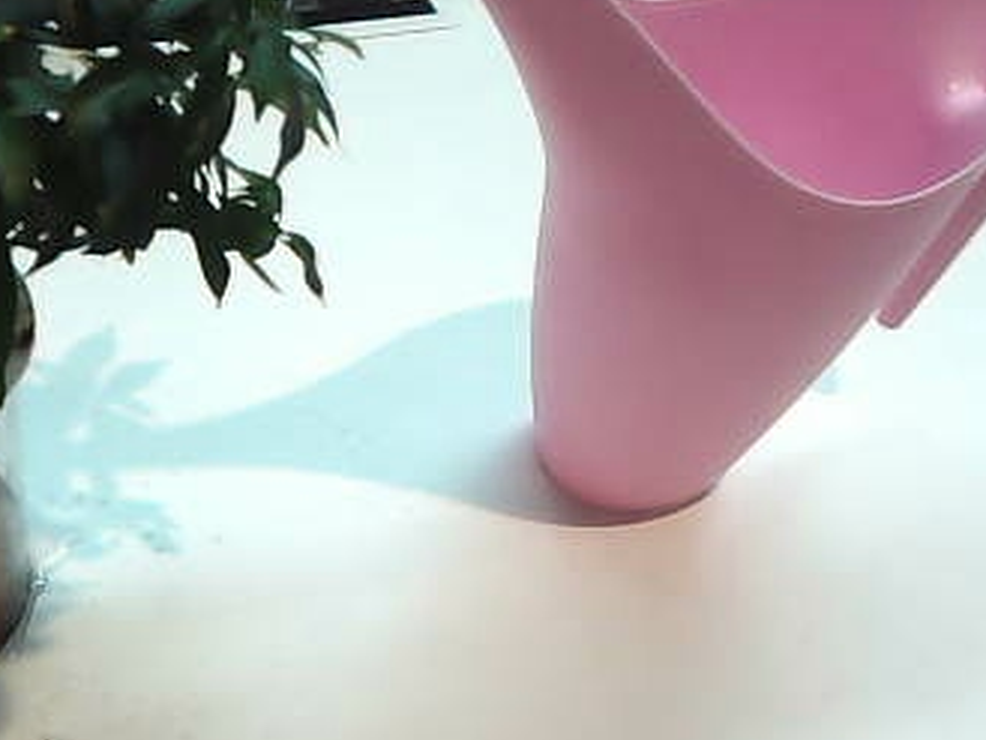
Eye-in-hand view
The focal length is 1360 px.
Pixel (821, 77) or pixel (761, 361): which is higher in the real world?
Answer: pixel (821, 77)
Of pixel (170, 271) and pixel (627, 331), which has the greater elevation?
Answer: pixel (627, 331)
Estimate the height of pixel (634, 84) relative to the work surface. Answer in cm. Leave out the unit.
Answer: 22.0
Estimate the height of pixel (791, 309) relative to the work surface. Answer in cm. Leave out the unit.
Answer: 14.5
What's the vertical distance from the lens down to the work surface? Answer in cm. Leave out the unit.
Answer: 43.0
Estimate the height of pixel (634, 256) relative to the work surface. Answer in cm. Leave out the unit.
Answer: 15.4
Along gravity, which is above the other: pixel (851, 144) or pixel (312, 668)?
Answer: pixel (851, 144)
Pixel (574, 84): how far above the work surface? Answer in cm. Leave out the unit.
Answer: 21.2
